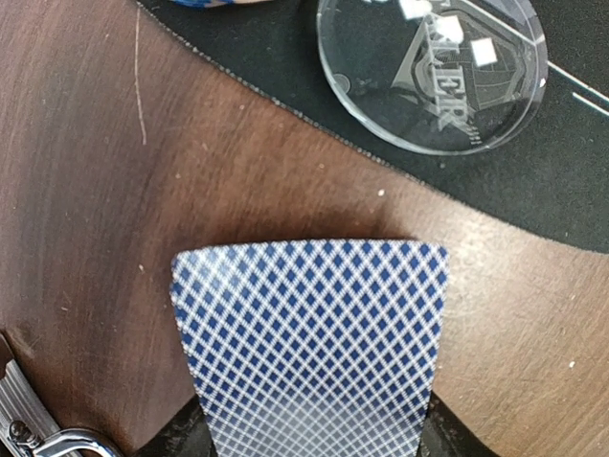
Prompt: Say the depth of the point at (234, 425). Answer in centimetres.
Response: The point at (234, 425) appears at a camera distance of 7.5 centimetres.

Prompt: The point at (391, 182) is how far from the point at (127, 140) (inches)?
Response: The point at (391, 182) lies at a distance from the point at (127, 140) of about 3.0 inches.

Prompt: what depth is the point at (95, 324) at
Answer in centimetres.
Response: From where the picture was taken, the point at (95, 324) is about 9.7 centimetres away.

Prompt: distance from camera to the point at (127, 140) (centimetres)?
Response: From where the picture was taken, the point at (127, 140) is about 8.3 centimetres away.

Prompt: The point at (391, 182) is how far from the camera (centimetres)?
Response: The point at (391, 182) has a depth from the camera of 8.1 centimetres.

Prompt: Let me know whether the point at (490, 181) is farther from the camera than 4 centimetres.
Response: Yes

